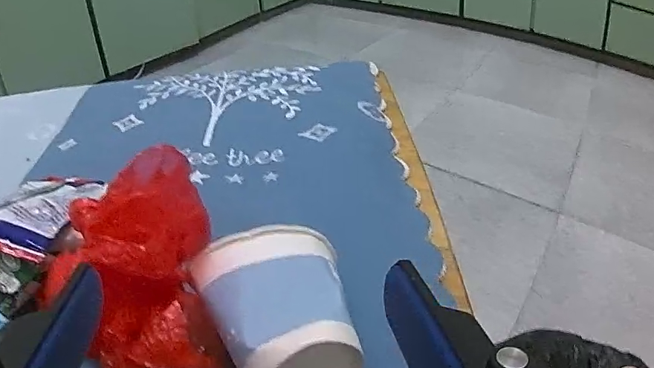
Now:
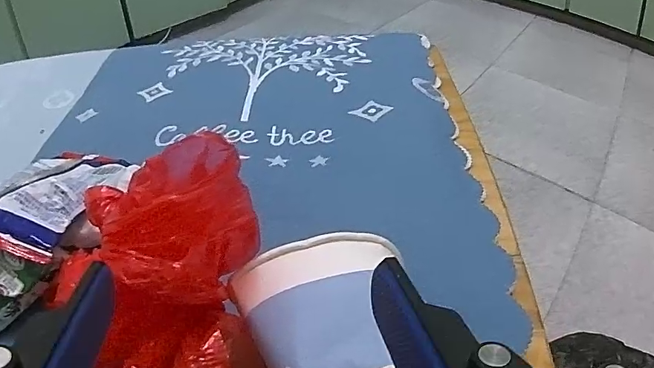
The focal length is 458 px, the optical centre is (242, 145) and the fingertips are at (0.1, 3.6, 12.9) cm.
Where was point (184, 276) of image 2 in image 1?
[149, 257]
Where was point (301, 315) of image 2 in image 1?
[244, 290]
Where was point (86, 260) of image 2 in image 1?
[72, 261]
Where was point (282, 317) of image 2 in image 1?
[229, 292]
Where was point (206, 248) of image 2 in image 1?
[166, 236]
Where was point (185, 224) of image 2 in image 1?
[149, 216]
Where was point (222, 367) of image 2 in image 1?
[180, 330]
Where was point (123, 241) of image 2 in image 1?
[101, 231]
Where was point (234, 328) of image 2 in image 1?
[190, 302]
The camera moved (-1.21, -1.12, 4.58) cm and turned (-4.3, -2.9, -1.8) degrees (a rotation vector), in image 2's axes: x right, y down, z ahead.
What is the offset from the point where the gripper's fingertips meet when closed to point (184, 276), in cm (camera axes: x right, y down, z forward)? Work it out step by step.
Same point in image 1: (149, 257)
Lens distortion: small
Without the rotation = (149, 257) rotated by (4.3, 2.9, 1.8) degrees = (171, 218)
Shift in y = 218 - 276 = -58 px
Pixels from centre = 218 - 145 = 73 px
Depth = (focal length * move down - pixels from centre * move ahead) / shift = (458 * (-1.12) - 73 * 4.58) / (-58) = (-512.96 - 334.34) / (-58) = -847.3 / (-58) = 14.6 cm
Right of the camera = (x - centre x) * depth / focal length = (184 - 242) * 14.6 / 458 = -1.8 cm
Down from the camera = (y - centre y) * depth / focal length = (276 - 145) * 14.6 / 458 = 4.2 cm
Offset = (right, down, depth) - fingertips = (-1.8, 4.2, 14.6) - (0.1, 3.6, 12.9) = (-1.9, 0.6, 1.7) cm
Between the fingers? maybe
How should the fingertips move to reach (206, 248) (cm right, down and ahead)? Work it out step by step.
Same point in image 1: (166, 236)
Lens distortion: small
Without the rotation = (166, 236) rotated by (4.3, 2.9, 1.8) degrees = (188, 198)
Shift in y = 198 - 248 = -50 px
Pixels from centre = 198 - 145 = 53 px
Depth = (focal length * move down - pixels from centre * move ahead) / shift = (458 * (-1.12) - 53 * 4.58) / (-50) = (-512.96 - 242.74) / (-50) = -755.7 / (-50) = 15.1 cm
Right of the camera = (x - centre x) * depth / focal length = (206 - 242) * 15.1 / 458 = -1.2 cm
Down from the camera = (y - centre y) * depth / focal length = (248 - 145) * 15.1 / 458 = 3.4 cm
Offset = (right, down, depth) - fingertips = (-1.2, 3.4, 15.1) - (0.1, 3.6, 12.9) = (-1.3, -0.2, 2.2) cm
Between the fingers? no
